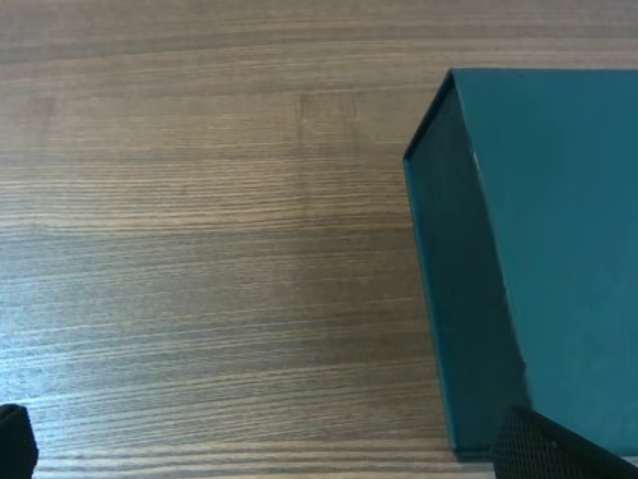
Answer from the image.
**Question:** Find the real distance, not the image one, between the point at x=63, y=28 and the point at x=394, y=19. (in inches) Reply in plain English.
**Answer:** A string stretched from the point at x=63, y=28 to the point at x=394, y=19 would measure 9.5 inches.

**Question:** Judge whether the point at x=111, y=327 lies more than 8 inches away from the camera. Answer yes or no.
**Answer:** Yes.

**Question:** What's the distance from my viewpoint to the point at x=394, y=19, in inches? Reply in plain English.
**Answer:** From the viewpoint of this photo, the point at x=394, y=19 is 15.0 inches away.

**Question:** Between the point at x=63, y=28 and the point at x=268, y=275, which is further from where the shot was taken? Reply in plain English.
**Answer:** Between the point at x=268, y=275 and the point at x=63, y=28, the greater distance from the camera belongs to the point at x=63, y=28.

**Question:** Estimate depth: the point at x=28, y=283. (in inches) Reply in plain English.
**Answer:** The point at x=28, y=283 sits 10.1 inches from the camera.

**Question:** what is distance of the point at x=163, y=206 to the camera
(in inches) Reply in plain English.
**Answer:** In camera coordinates, the point at x=163, y=206 has a depth of 11.4 inches.

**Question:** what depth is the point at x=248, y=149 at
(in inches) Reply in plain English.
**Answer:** The point at x=248, y=149 has a depth from the camera of 12.4 inches.

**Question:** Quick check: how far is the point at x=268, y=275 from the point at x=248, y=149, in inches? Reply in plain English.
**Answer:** The 3D distance between the point at x=268, y=275 and the point at x=248, y=149 comes to 3.4 inches.

